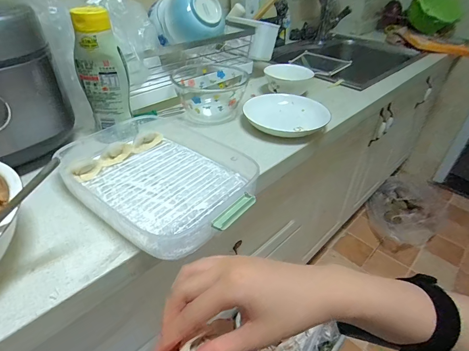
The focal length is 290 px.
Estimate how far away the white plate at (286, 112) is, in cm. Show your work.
Opposite edges: (242, 111), (330, 119)
Actual size ≈ 19.3 cm
Size in the image = √((330 − 242)² + (119 − 111)²) = 88 px
Depth = focal length × actual size ÷ size in the image = 290 × 19.3 ÷ 88 = 63.6 cm
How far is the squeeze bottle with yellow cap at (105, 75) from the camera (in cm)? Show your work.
Opposite edges: (79, 7), (118, 122)
Actual size ≈ 20.4 cm
Size in the image = √((118 − 79)² + (122 − 7)²) = 121 px
Depth = focal length × actual size ÷ size in the image = 290 × 20.4 ÷ 121 = 48.9 cm
